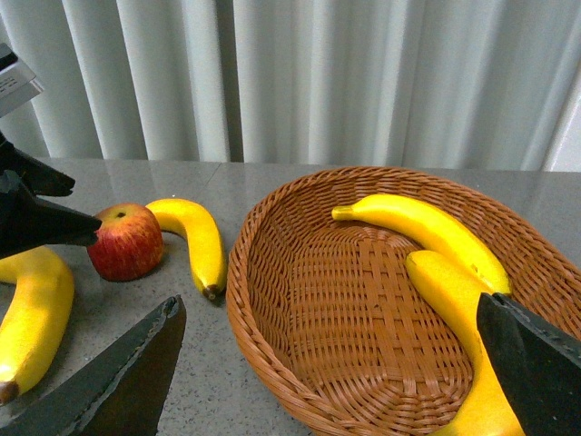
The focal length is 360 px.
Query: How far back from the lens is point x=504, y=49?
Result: Roughly 54.5 centimeters.
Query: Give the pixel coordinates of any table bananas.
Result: x=195, y=236
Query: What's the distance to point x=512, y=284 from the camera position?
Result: Roughly 29.9 centimeters.
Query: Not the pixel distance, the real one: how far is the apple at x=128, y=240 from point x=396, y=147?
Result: Roughly 47.6 centimeters.
